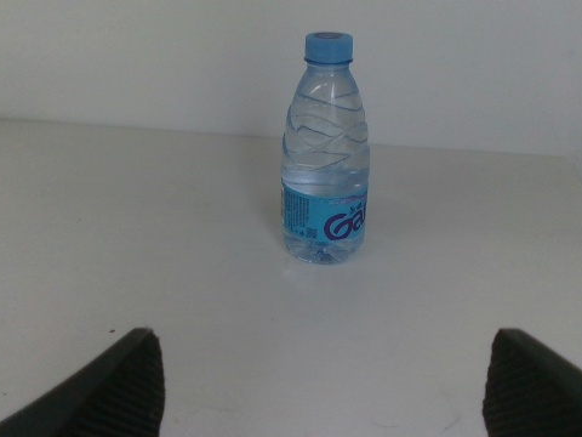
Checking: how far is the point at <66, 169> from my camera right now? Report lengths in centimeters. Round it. 56
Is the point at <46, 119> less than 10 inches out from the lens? no
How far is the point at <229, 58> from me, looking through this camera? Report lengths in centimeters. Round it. 61
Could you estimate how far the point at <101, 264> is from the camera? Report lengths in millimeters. 423
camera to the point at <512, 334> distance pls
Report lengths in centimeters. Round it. 11
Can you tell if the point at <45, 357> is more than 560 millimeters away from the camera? no
